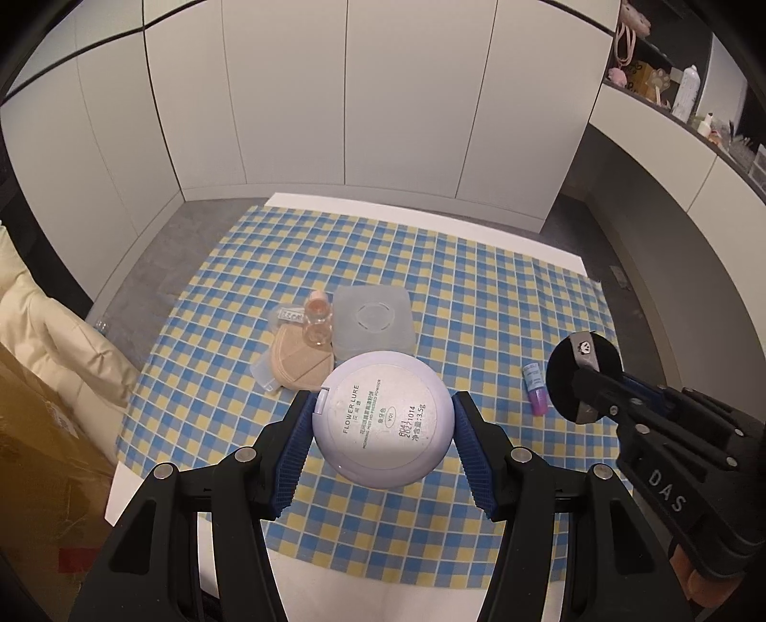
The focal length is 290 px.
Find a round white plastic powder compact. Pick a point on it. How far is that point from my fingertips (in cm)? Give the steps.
Where the fingertips would meet: pixel (380, 400), depth ≈ 13.1 cm
Round white plastic powder compact: pixel (384, 413), depth ≈ 10.9 cm
Forward = object depth − fingertip depth = 10.9 − 13.1 = -2.2 cm
Right of the fingertips ≈ 0.1 cm
Down from the fingertips ≈ 0.0 cm
Straight-line distance = √(forward² + right² + down²) = √((-2.2)² + 0.1² + 0.0²) = 2.2 cm
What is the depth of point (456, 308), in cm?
33.2
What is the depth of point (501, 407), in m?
0.27
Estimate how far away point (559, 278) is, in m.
0.38
